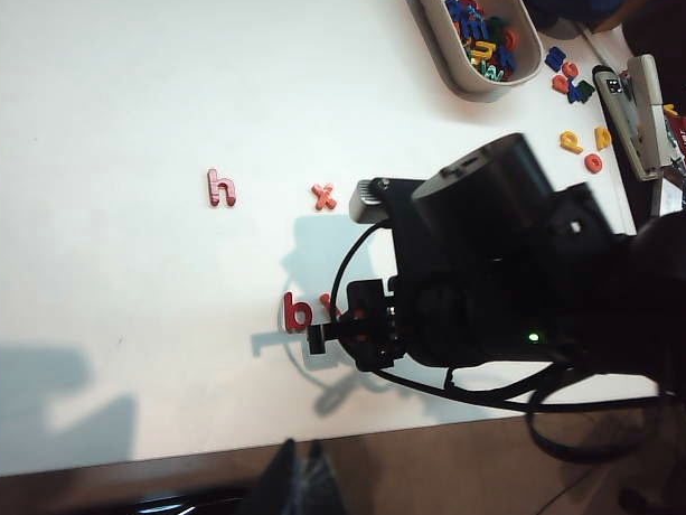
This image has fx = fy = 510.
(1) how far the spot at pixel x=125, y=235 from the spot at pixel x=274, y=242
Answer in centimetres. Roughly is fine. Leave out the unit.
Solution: 12
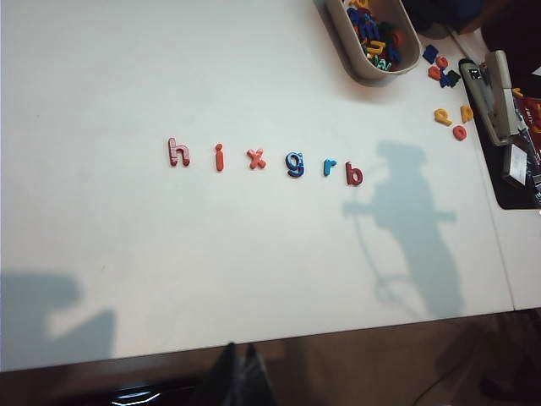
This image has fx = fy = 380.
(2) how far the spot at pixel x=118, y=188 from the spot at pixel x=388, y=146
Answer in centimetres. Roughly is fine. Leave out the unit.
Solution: 38
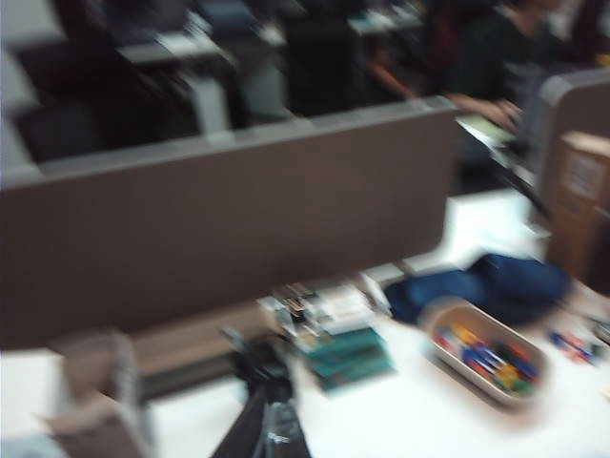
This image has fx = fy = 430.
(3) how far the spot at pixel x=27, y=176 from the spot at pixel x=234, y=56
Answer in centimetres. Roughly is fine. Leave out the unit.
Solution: 269
